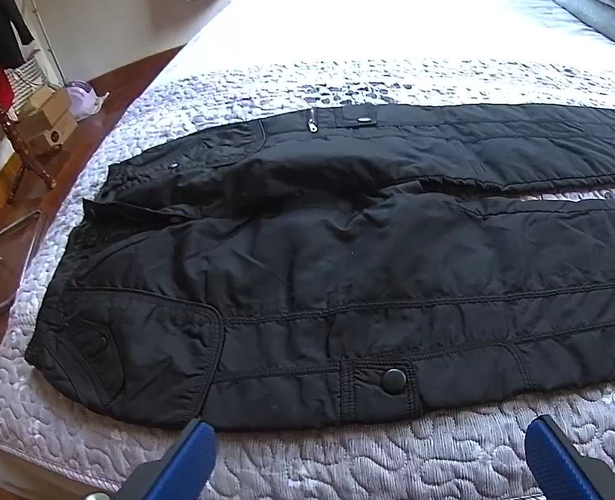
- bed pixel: (434, 465)
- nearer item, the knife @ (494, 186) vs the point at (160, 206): Not visible.
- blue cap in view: 0.
